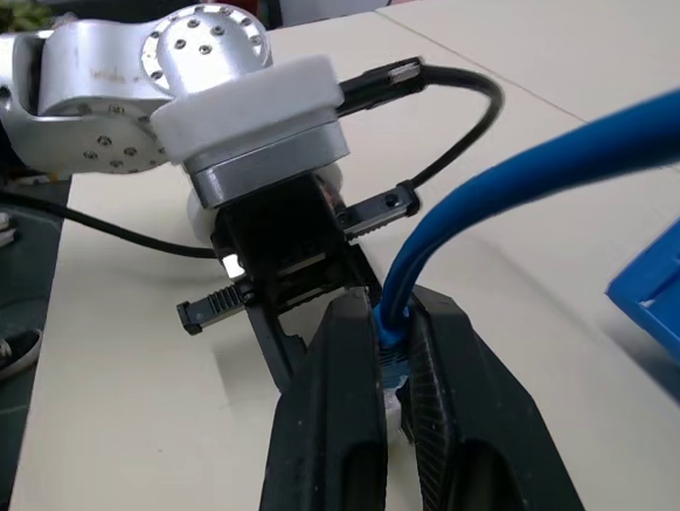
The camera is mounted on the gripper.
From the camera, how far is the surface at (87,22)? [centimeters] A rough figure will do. 18
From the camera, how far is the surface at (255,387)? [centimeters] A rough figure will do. 20
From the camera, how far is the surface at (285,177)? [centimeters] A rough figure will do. 13
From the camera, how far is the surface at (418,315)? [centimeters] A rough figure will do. 8
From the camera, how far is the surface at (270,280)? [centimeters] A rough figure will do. 16
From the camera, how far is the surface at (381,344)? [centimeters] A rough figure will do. 9
